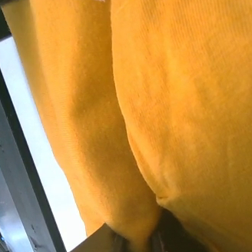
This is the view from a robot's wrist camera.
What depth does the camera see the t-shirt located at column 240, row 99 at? 0.077 metres
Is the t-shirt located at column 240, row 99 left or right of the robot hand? right
